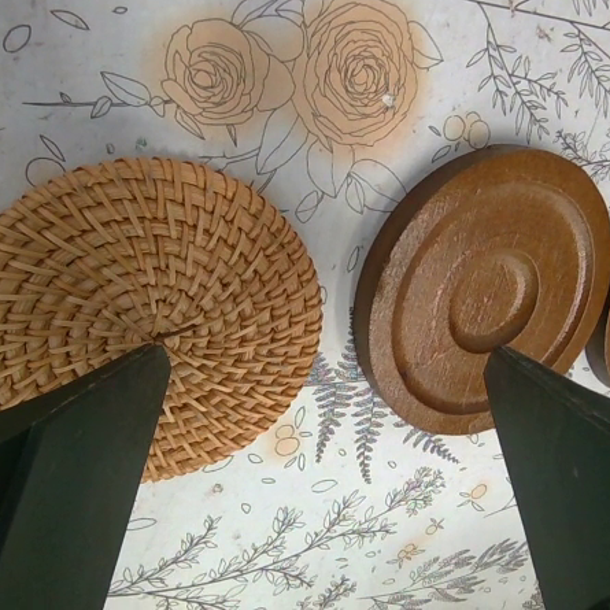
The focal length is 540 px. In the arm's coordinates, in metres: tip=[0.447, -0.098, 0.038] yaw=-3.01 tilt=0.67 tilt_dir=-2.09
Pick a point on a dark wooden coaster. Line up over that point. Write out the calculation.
Dark wooden coaster: at (491, 257)
Where the gripper would land: (300, 330)
Offset right in the image ≈ 0.072 m
Offset up in the image ≈ 0.015 m
Image right, in the arm's axes = (cos(yaw), sin(yaw)) = (cos(-3.01), sin(-3.01)) = (-0.991, -0.131)
Image up, in the arm's axes = (-sin(yaw), cos(yaw)) = (0.131, -0.991)
Move = offset right × image right + offset up × image up = 0.072 × (-0.991, -0.131) + 0.015 × (0.131, -0.991) = (-0.069, -0.024) m
Goal = tip + move = (0.447, -0.098) + (-0.069, -0.024) = (0.378, -0.122) m
Length of the move = √((-0.069)² + (-0.024)²) = 0.073 m
Lined up before the move (within 0.02 m)? 0.073 ≥ 0.02, so no
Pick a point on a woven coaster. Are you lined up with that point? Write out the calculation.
Woven coaster: at (125, 254)
Where the gripper would land: (300, 330)
Offset right in the image ≈ -0.046 m
Offset up in the image ≈ 0.030 m
Image right, in the arm's axes = (cos(yaw), sin(yaw)) = (cos(-3.01), sin(-3.01)) = (-0.991, -0.131)
Image up, in the arm's axes = (-sin(yaw), cos(yaw)) = (0.131, -0.991)
Move = offset right × image right + offset up × image up = -0.046 × (-0.991, -0.131) + 0.030 × (0.131, -0.991) = (0.050, -0.024) m
Goal = tip + move = (0.447, -0.098) + (0.050, -0.024) = (0.497, -0.122) m
Length of the move = √(0.050² + (-0.024)²) = 0.055 m
Lined up (within 0.02 m)? 0.055 ≥ 0.02, so no
